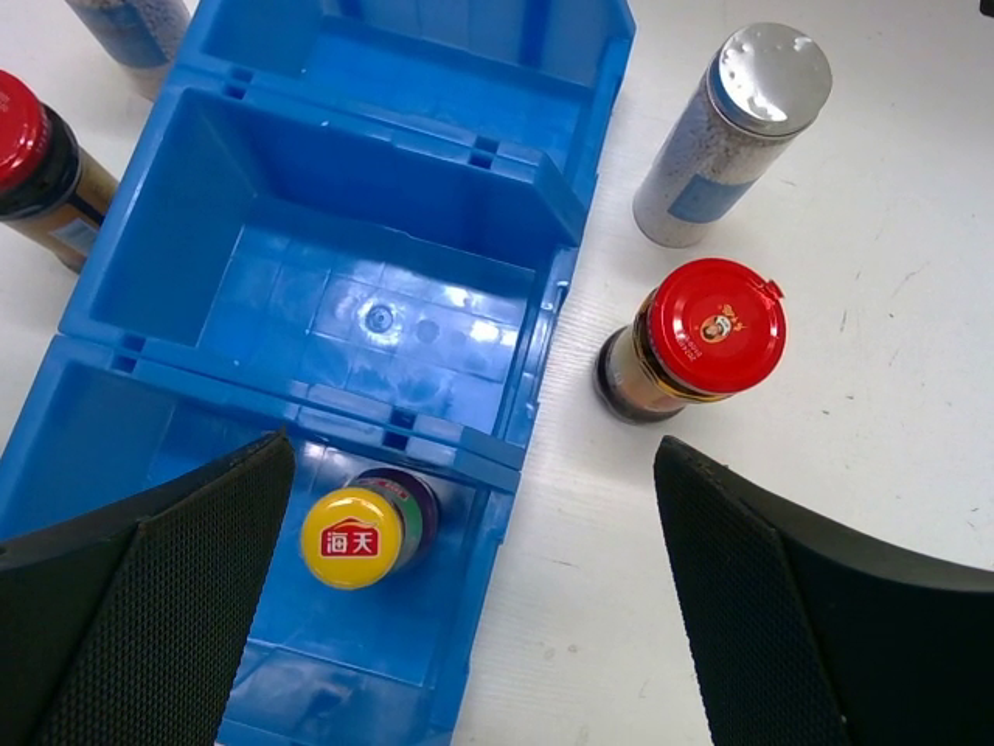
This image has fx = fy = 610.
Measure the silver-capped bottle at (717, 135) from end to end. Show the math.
True span ~ 15.1 cm
Edge pixels: (637, 220), (810, 39)
Apparent span = sqrt((810 - 637)**2 + (220 - 39)**2) = 250 px
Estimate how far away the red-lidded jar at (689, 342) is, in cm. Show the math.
True span ~ 6.0 cm
Edge pixels: (646, 299), (738, 391)
Apparent span = sqrt((738 - 646)**2 + (391 - 299)**2) = 130 px
Distance = focal length * true span / apparent span = 610 * 6.0 / 130 = 28.2 cm
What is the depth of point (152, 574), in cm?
9.1
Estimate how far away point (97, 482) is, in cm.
33.1
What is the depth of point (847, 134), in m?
0.462
